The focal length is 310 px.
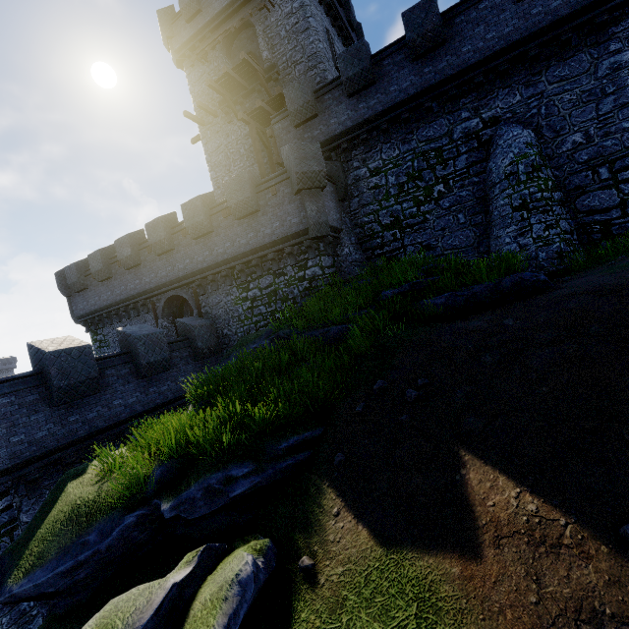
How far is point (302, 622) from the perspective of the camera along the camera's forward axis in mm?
4070

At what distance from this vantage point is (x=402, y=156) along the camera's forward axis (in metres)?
14.7

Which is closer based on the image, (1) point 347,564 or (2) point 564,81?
(1) point 347,564

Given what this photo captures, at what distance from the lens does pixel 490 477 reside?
15.0ft

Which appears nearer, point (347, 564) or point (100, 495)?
point (347, 564)

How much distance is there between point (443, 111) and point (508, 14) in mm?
3555

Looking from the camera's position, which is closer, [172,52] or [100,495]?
[100,495]

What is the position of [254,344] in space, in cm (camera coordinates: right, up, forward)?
(-238, -118, 1238)

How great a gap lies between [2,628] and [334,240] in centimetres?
1691

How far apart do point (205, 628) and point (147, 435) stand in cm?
505

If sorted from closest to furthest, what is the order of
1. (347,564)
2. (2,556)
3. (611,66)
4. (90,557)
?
(347,564), (90,557), (2,556), (611,66)

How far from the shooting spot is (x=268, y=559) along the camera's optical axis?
465 centimetres

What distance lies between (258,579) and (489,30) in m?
18.2

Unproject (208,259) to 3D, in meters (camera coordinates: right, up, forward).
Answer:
(-5.51, 2.84, 16.39)

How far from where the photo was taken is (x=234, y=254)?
1561 cm

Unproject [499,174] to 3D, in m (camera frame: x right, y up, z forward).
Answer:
(7.22, 5.46, 12.25)

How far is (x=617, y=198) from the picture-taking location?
11.5 m

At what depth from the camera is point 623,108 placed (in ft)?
36.7

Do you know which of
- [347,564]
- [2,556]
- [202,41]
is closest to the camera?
[347,564]

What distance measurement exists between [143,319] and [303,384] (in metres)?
16.2

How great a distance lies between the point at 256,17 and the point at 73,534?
84.8 feet

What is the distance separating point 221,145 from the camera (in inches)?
842

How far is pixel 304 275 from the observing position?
14.5 metres
